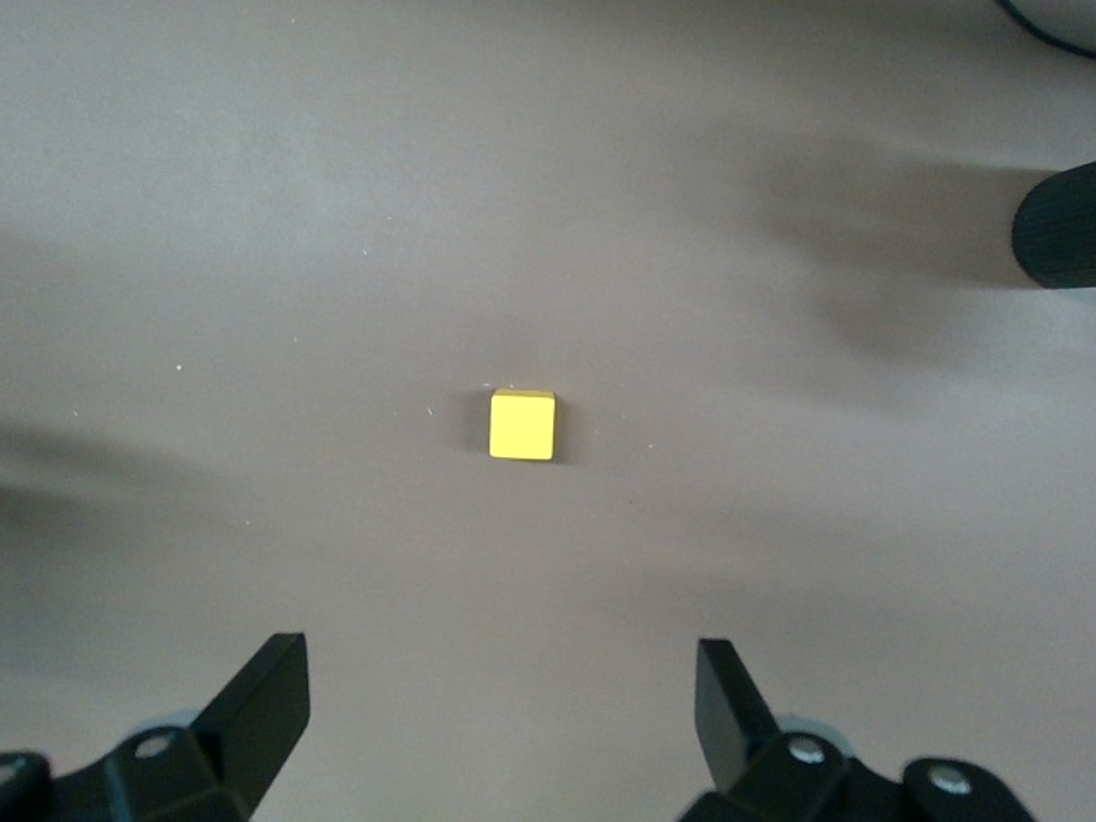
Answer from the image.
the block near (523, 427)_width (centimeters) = 5.0
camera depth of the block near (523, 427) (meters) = 0.526
